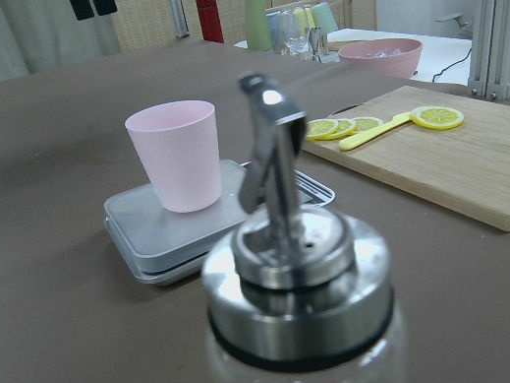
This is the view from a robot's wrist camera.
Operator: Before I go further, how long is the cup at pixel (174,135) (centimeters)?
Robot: 10 cm
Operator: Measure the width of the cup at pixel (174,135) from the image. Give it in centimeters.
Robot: 7 cm
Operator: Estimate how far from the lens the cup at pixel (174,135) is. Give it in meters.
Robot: 0.36 m
